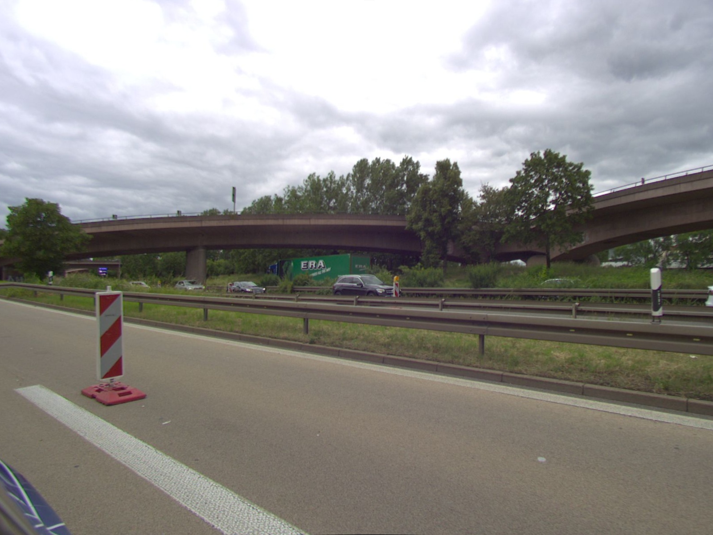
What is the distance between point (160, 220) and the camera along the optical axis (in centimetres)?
5077

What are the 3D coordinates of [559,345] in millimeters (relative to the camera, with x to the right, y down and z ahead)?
(3252, 1213, 6999)

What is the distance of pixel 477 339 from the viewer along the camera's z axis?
8132mm

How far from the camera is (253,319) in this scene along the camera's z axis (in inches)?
471

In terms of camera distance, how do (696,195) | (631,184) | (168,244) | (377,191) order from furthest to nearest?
(377,191) → (168,244) → (631,184) → (696,195)

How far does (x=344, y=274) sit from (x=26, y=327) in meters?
30.7

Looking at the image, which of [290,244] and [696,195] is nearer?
[696,195]

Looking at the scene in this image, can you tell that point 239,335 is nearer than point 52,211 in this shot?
Yes

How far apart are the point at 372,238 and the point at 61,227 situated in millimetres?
33124

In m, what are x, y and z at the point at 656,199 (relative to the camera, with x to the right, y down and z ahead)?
(24.79, -5.50, 35.79)

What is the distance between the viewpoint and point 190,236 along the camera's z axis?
178ft

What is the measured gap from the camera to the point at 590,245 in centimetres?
4763

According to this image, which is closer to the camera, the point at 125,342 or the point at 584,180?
the point at 125,342

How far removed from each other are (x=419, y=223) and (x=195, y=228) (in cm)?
2534

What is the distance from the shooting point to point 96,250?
5715 cm

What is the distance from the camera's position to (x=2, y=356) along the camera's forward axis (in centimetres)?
866

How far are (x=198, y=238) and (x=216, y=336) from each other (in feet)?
155

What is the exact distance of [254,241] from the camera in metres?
54.5

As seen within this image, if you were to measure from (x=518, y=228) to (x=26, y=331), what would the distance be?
37954 millimetres

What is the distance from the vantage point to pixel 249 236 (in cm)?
5447

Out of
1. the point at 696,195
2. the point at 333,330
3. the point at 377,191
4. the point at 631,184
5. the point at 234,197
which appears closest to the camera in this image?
the point at 333,330

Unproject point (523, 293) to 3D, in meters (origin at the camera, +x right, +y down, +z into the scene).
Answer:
(7.95, 1.20, 20.90)

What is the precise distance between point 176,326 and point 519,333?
9118 millimetres
